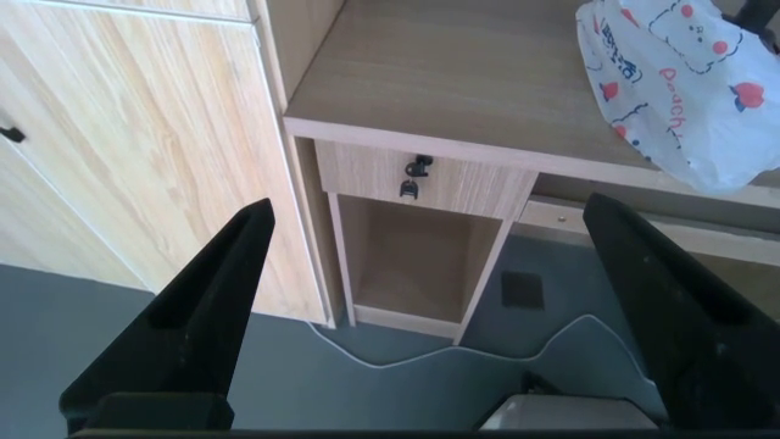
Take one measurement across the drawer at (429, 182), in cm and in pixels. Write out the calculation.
Real size: about 27.6 cm
Edges: (319, 166), (519, 195)
Apparent size = sqrt((519 - 319)^2 + (195 - 166)^2) = 202 px
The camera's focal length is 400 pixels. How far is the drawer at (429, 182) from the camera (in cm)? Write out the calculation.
Depth = focal length * real size / apparent size = 400 * 27.6 / 202 = 54.7 cm
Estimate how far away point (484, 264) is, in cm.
72.2
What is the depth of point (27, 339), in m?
1.092
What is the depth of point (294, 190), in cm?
59.5
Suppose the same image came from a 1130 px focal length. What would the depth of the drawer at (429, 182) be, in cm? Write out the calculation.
Depth = focal length * real size / apparent size = 1130 * 27.6 / 202 = 154.4 cm
